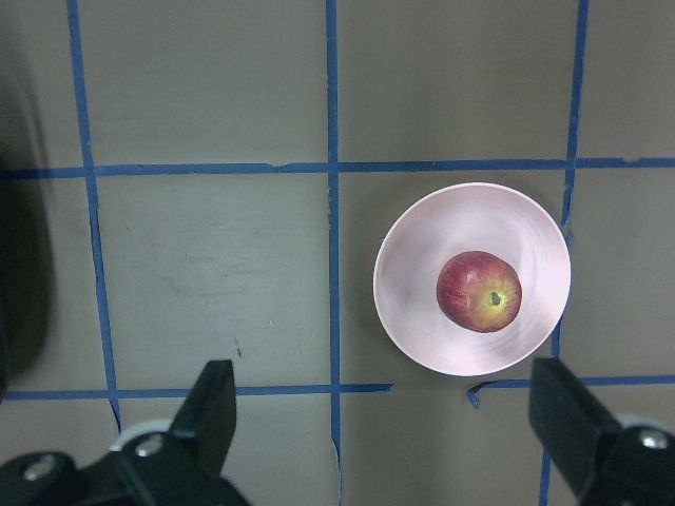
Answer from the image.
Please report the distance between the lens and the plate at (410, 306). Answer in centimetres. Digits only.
50.8
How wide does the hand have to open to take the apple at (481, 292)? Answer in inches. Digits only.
3.0
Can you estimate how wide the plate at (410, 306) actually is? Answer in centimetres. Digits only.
19.5
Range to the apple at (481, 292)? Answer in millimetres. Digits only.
438
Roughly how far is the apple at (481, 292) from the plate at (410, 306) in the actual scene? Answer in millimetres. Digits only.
90
